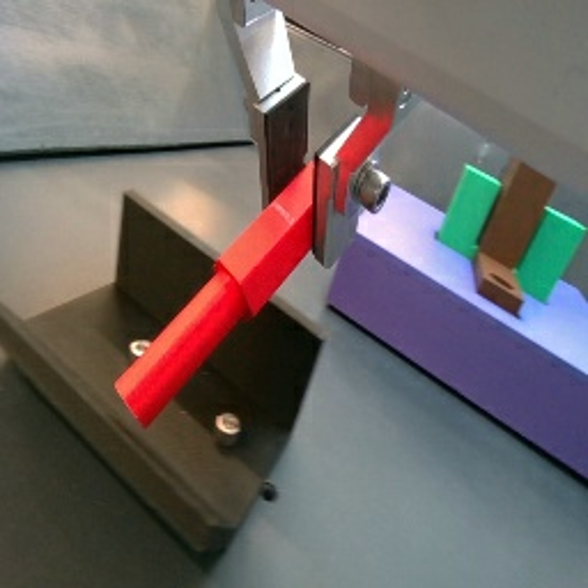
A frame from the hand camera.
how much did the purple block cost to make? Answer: Can't tell from a photo.
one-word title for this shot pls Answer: Gripping
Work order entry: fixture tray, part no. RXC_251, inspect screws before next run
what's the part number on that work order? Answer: The part number is RXC_251.
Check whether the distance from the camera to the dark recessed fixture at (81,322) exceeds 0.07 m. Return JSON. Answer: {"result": true}
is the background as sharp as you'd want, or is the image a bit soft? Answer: The image is a bit soft and grainy overall, including the background.
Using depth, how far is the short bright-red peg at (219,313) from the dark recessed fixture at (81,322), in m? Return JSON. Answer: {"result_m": 0.101}
